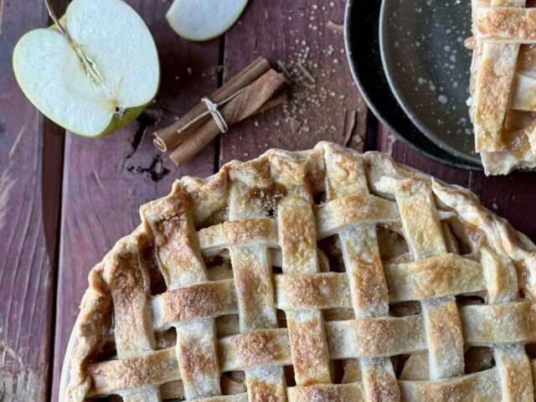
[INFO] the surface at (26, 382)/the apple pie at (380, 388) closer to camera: The apple pie at (380, 388).
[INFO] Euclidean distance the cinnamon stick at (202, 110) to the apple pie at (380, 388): 17.6 cm.
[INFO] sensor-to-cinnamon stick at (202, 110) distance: 64.6 cm.
